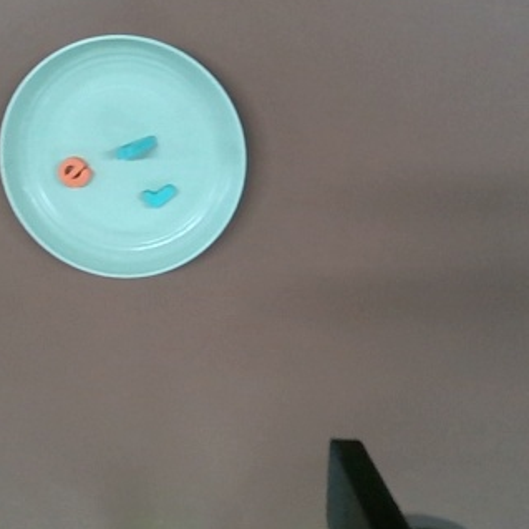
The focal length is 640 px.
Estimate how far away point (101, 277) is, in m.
0.570
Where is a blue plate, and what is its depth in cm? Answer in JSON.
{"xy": [108, 92], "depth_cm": 51.8}
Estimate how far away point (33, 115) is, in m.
0.522
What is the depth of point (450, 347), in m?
0.572
